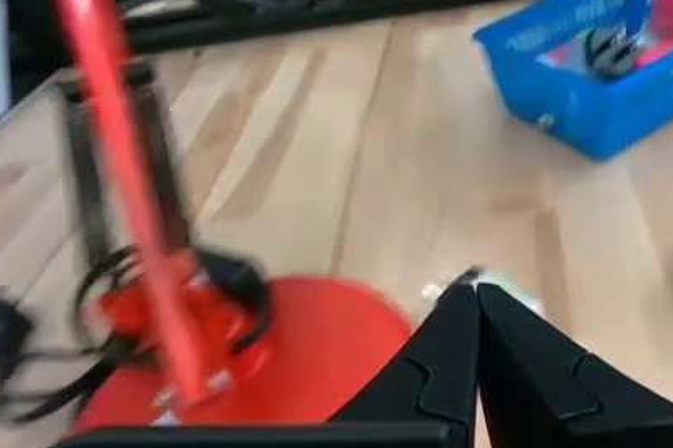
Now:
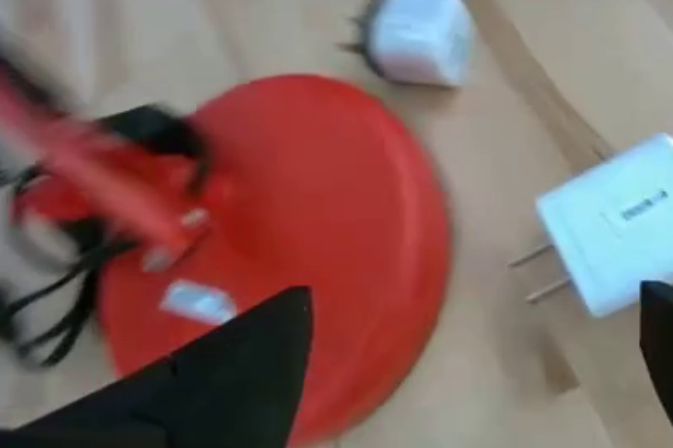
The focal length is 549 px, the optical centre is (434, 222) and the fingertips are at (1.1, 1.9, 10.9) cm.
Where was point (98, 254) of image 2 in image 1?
[124, 353]
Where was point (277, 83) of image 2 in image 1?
[357, 291]
